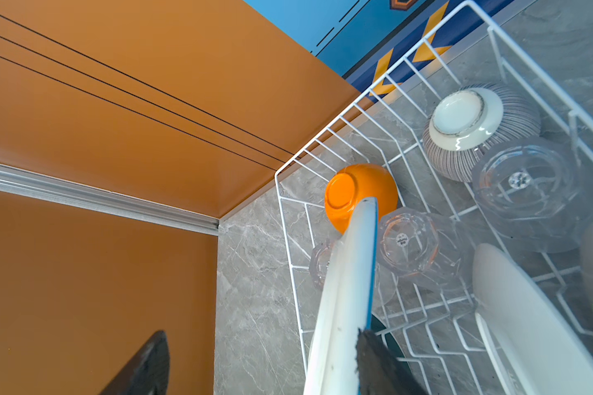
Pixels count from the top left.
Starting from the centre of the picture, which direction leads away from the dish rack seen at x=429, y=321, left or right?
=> left
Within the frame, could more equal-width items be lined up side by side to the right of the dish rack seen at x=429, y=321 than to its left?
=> no
